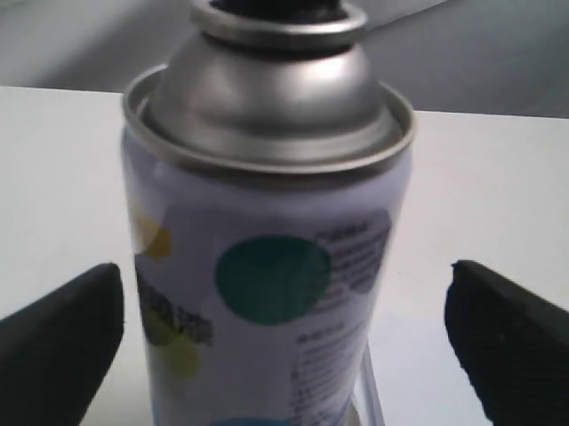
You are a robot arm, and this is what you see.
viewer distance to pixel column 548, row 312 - 83 millimetres.
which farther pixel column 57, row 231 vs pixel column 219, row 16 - Pixel column 57, row 231.
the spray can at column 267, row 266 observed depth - 72 millimetres.
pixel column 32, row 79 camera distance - 616 millimetres.
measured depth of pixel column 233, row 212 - 67 millimetres.
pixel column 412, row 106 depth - 716 millimetres.
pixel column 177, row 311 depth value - 83 millimetres.
